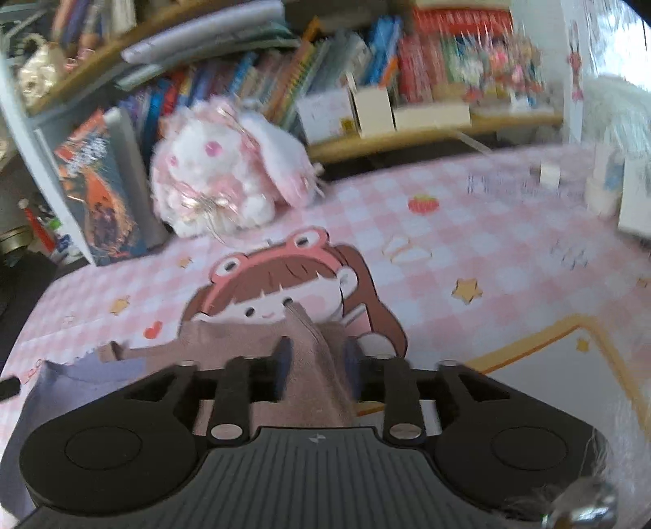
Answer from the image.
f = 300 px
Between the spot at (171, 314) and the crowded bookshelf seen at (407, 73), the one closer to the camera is the spot at (171, 314).
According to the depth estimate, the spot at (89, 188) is 37 centimeters from the camera.
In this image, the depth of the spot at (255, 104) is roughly 38 centimeters.
